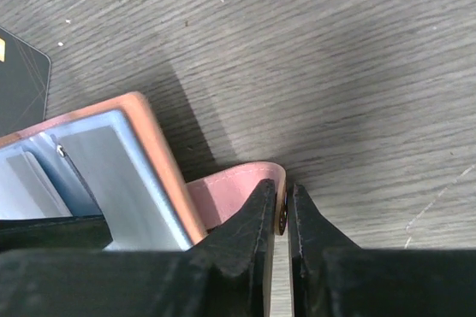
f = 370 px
How big is the sideways gap from the hand to the dark credit card located at (x=0, y=68), and which way? A rough figure will do. Say it as you would aloud.
Thirteen centimetres to the left.

Would a 7.6 centimetres advance of the TCP along its approach vector fall short of the dark credit card located at (x=0, y=68)? Write 1 for yes and 0 for no.
0

